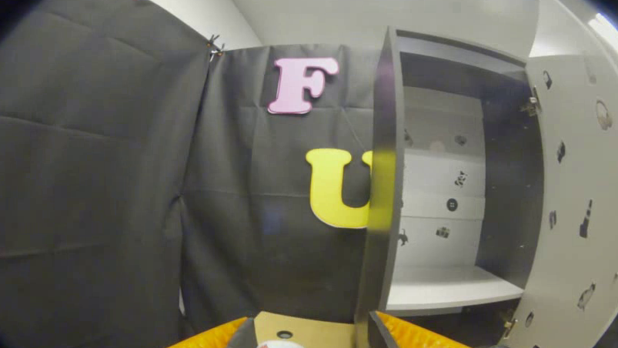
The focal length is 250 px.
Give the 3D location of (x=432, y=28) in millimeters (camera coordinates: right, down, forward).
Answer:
(1083, -1529, 1642)

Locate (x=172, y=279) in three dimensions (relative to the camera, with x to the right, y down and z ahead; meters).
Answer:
(-0.546, 0.458, 0.782)

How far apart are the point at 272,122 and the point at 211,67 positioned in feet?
1.692

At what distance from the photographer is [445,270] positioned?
59.0cm

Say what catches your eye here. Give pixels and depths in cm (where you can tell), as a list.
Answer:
- pale shelf (452, 289): 44.6 cm
- cabinet (435, 223): 66.1 cm
- table (336, 346): 62.2 cm
- dark side panel (381, 207)
- door (589, 207)

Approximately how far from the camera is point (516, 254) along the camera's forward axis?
423 mm

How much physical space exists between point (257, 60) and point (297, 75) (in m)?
0.231

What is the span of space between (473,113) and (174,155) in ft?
3.702

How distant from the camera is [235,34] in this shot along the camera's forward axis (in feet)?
5.385

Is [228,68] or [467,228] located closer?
[467,228]

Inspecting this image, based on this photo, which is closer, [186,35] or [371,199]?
[371,199]

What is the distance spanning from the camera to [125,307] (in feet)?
1.823

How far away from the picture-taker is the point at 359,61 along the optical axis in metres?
0.991

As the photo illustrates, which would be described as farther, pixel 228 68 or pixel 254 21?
pixel 254 21

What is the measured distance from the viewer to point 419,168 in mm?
688

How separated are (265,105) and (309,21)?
1.570 metres

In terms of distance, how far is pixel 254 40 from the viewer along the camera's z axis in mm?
1950

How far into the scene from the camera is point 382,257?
16.85 inches
